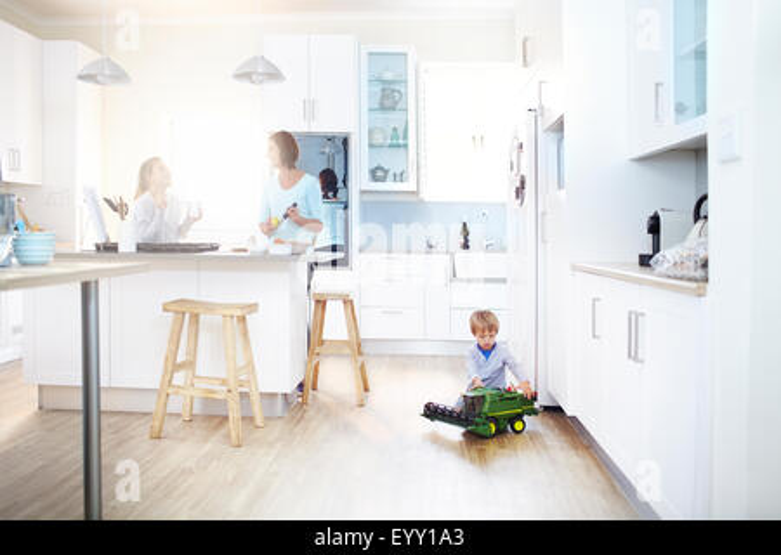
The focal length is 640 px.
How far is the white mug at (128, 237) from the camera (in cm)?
327.7
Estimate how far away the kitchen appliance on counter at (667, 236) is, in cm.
258.0
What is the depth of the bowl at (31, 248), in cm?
197.8
